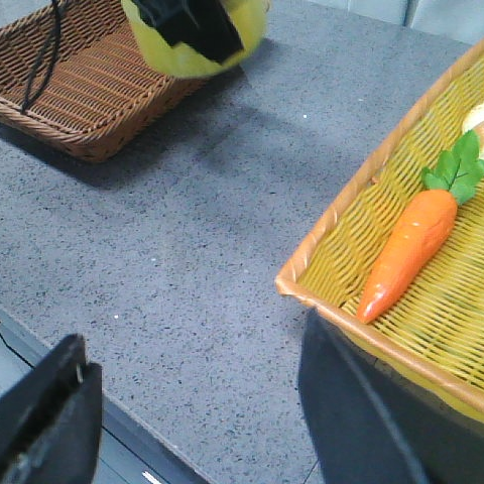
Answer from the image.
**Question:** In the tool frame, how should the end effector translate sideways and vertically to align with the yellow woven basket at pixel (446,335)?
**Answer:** Move 183 mm to the right and 127 mm down.

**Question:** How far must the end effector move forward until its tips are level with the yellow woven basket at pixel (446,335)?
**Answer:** Something like 216 mm.

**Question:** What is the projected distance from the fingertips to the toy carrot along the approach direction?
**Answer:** 267 mm from the fingertips.

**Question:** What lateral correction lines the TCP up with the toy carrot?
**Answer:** 179 mm to the right, roughly.

